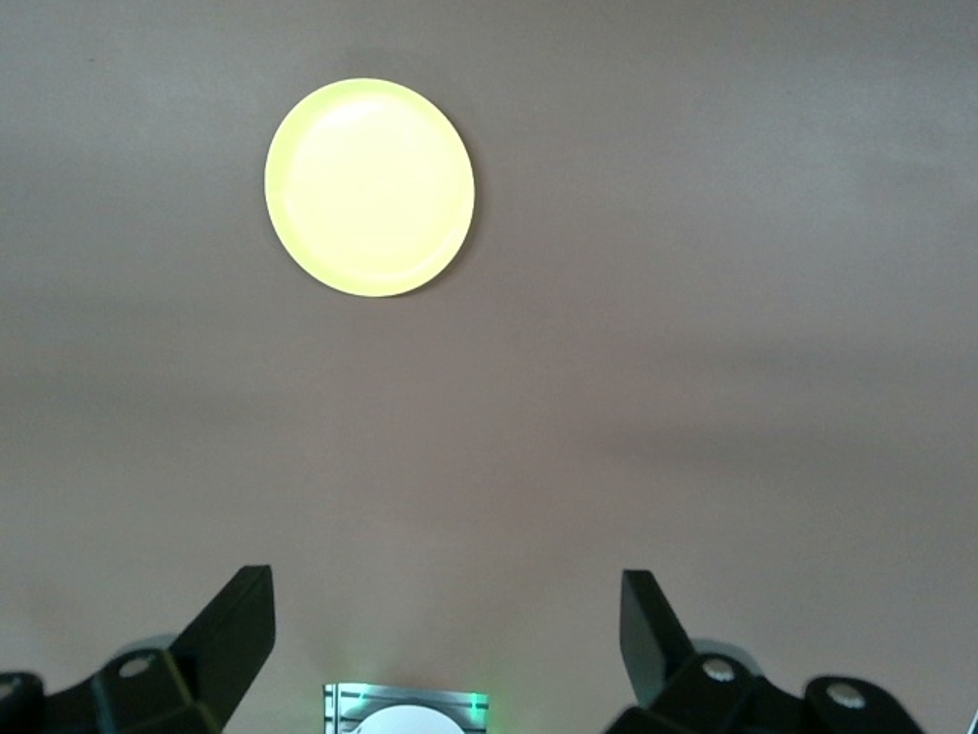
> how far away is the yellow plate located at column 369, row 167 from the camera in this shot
52.6cm.
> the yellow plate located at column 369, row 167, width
18.4cm.
